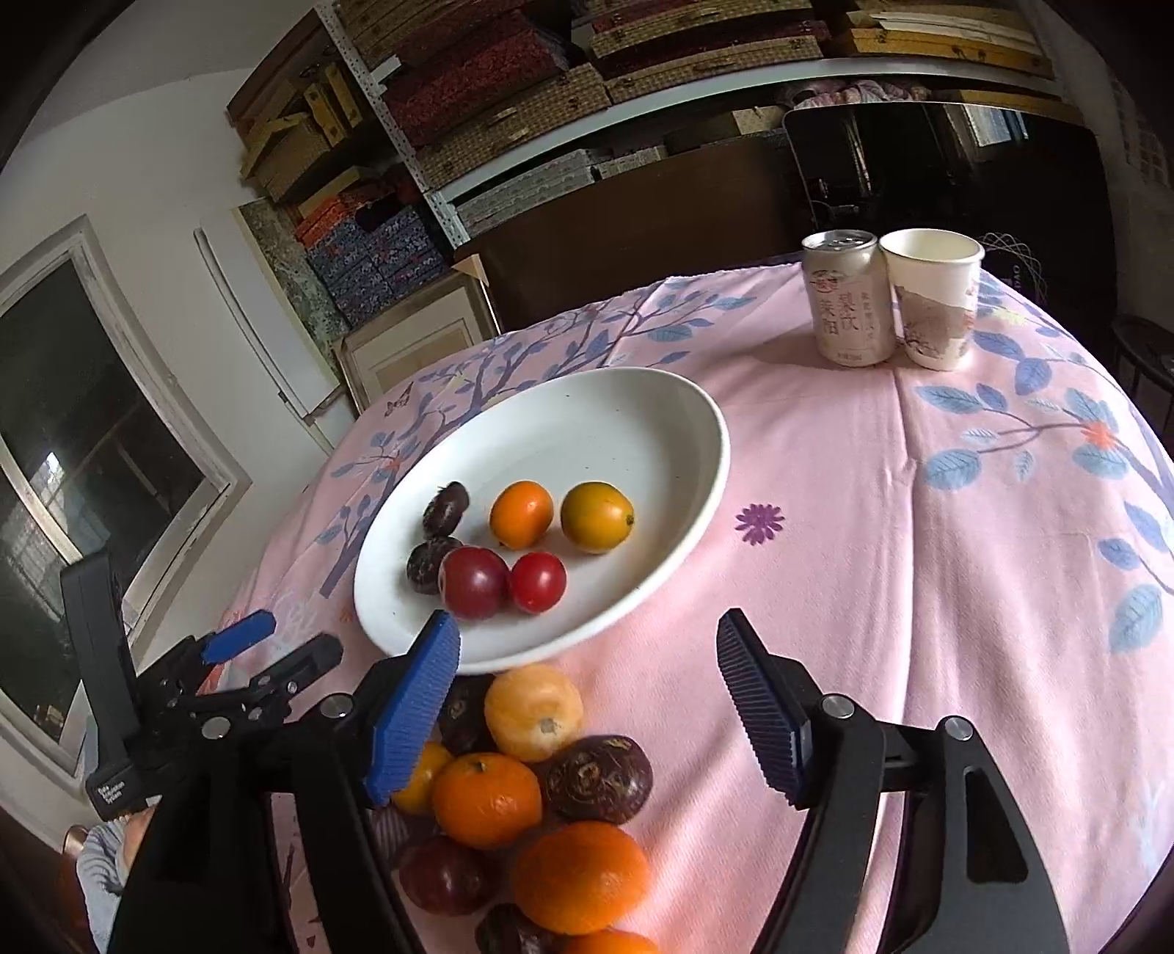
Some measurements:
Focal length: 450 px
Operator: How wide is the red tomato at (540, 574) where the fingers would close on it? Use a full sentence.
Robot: The width across the red tomato at (540, 574) works out to 0.028m.
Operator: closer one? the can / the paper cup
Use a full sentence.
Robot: Weighing the can against the paper cup for camera distance, the nearer is the paper cup.
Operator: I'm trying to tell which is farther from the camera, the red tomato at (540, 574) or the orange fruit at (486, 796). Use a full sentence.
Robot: Checking the red tomato at (540, 574) against the orange fruit at (486, 796), the farther from the camera turns out to be the red tomato.
